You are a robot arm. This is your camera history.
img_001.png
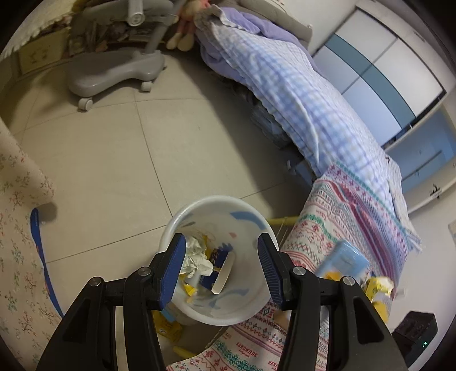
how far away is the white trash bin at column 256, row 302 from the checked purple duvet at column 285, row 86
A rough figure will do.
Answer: 27 inches
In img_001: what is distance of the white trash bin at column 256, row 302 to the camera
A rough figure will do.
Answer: 9 inches
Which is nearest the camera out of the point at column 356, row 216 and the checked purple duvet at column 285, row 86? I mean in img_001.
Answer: the point at column 356, row 216
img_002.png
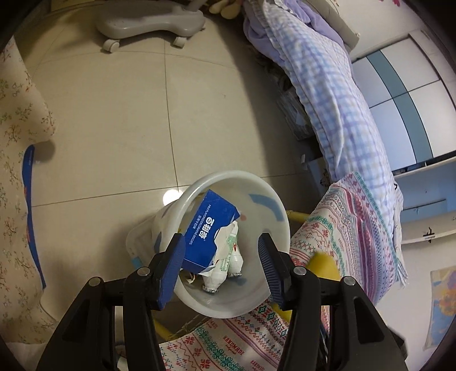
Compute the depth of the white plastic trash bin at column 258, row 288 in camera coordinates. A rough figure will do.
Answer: 9 inches
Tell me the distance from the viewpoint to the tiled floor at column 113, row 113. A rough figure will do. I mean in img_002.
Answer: 16 inches
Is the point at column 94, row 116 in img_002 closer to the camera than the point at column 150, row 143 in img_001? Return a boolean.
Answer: true
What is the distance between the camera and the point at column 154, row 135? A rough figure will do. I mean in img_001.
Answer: 24 inches
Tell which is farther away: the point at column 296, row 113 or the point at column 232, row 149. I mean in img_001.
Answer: the point at column 232, row 149
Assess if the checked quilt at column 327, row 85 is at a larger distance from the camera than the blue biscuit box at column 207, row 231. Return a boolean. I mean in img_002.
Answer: true
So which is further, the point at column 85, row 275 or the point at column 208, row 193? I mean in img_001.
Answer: the point at column 208, row 193
